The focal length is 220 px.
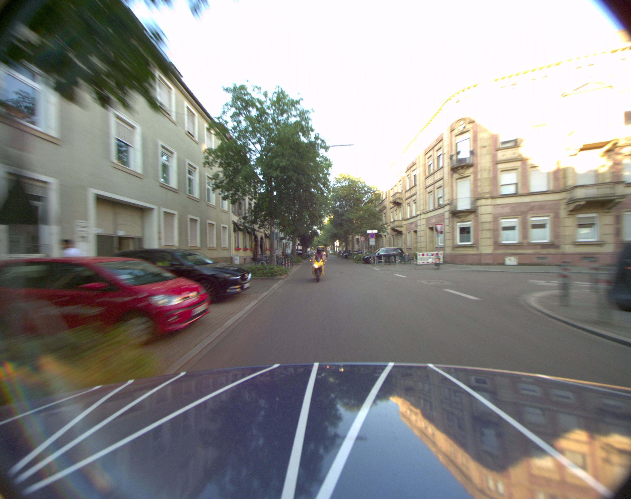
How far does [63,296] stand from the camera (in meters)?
3.97

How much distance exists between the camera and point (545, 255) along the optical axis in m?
15.4

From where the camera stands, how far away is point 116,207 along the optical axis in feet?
33.1

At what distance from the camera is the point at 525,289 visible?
8.66m

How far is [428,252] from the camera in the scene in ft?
74.6

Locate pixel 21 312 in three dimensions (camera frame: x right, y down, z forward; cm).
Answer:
(-461, 94, 346)

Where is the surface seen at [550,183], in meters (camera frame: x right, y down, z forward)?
(16.20, -4.71, 15.35)

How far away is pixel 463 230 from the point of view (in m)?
21.1

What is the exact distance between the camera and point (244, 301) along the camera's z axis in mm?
7483

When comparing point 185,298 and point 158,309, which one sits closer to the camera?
point 158,309

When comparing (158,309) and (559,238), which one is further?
(559,238)

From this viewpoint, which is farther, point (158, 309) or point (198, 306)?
point (198, 306)

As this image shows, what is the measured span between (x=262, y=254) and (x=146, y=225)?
22.0 metres

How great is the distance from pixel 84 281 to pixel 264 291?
5.61 metres

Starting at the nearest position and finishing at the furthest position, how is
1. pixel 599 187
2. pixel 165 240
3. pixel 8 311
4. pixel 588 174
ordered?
1. pixel 8 311
2. pixel 165 240
3. pixel 599 187
4. pixel 588 174

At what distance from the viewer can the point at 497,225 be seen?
16.5 meters

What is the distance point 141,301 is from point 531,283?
1362 cm

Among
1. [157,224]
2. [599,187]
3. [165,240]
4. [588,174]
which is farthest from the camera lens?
[588,174]

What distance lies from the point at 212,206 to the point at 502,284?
62.9 feet

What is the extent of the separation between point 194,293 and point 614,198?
2258cm

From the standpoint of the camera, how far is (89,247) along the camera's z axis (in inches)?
329

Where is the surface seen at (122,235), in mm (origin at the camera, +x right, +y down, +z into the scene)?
(-9115, -790, 10398)

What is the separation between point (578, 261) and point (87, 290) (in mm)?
24146
